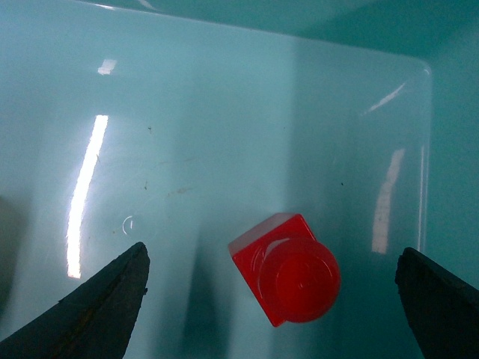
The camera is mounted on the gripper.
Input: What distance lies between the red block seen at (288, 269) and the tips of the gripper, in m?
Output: 0.010 m
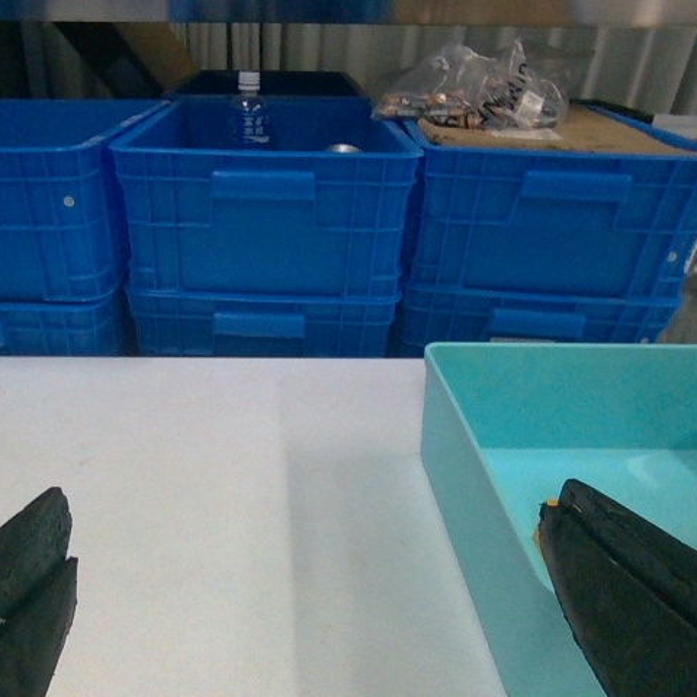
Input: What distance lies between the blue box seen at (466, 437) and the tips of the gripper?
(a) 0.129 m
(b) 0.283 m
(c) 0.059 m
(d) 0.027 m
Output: b
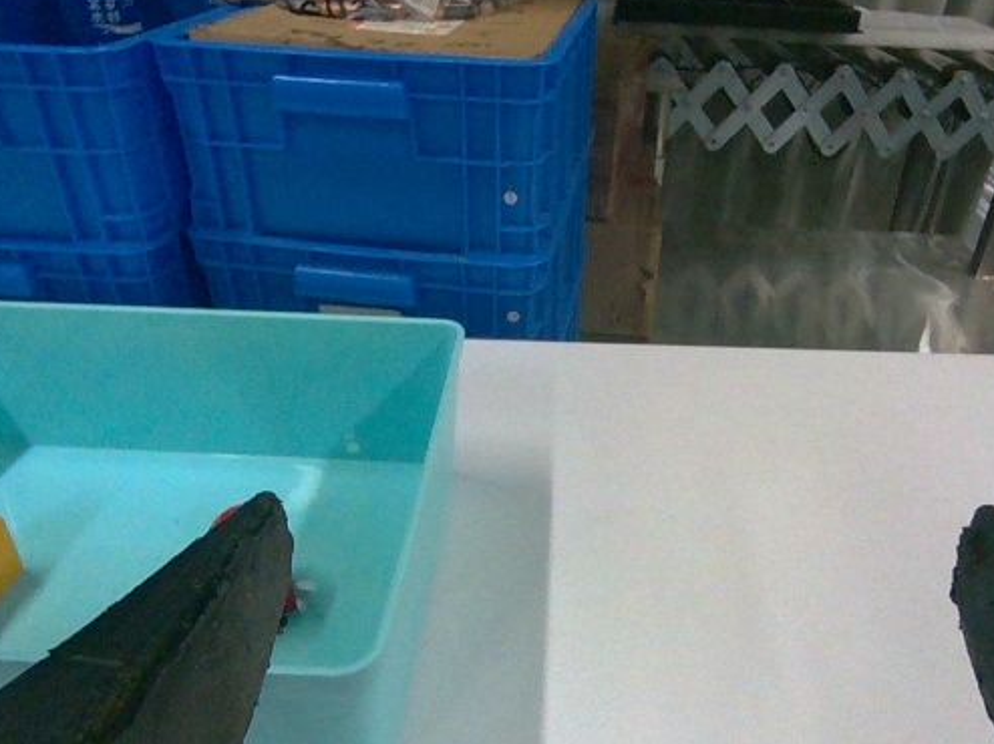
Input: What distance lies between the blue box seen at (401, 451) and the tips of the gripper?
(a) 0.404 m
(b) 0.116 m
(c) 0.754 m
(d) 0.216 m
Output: a
